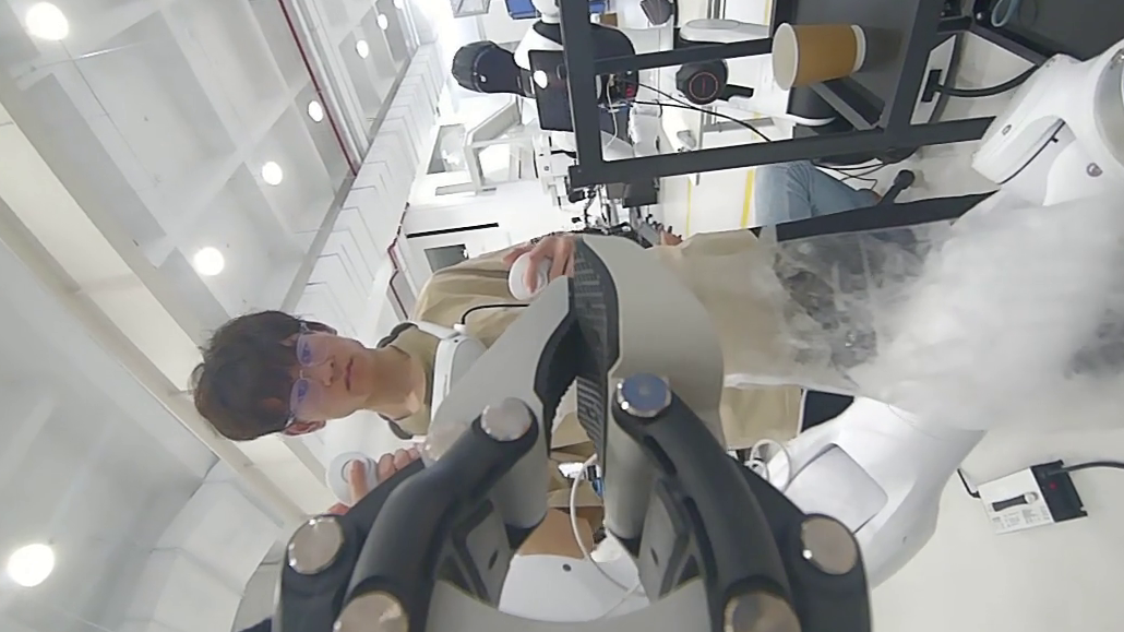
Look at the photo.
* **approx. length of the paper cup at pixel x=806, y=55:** 10.6 cm
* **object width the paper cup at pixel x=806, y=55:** 6.4 cm
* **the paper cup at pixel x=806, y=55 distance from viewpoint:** 59.8 cm
